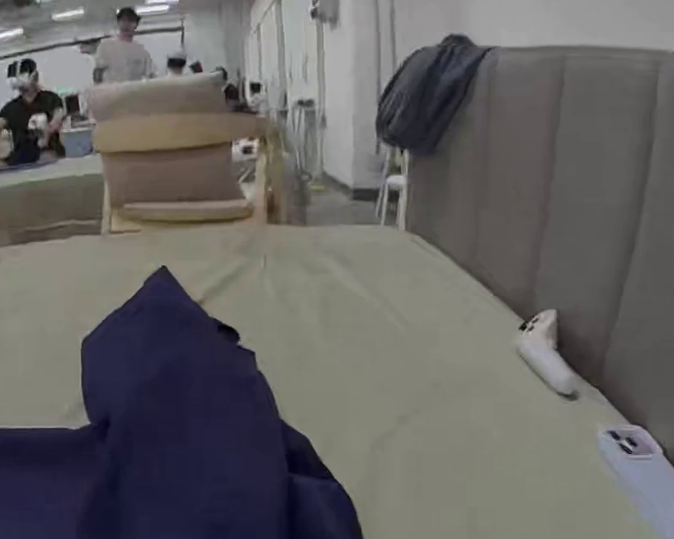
Query: Depth of the point at (308, 51) from the viewer?
Result: 4.655 metres
Query: Can you tell if the point at (7, 291) is more than 0.45 metres away from the camera?
Result: yes
Query: The point at (513, 439) is how far from the camera?
Result: 0.400 metres
Query: What is the distance between the camera and the point at (452, 165)?
Result: 0.840 metres
Query: For this image, determine the depth of the point at (392, 67).
Result: 3.534 metres
